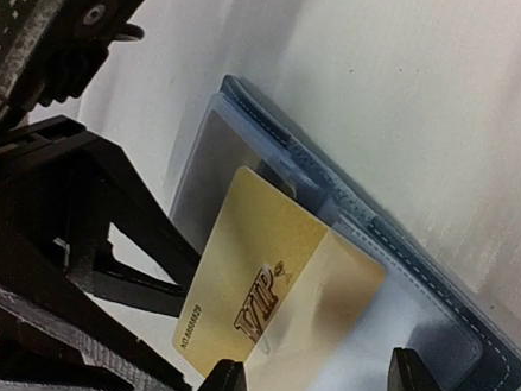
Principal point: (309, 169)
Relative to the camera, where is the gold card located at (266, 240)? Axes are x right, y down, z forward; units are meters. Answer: -0.013, 0.021, 0.121
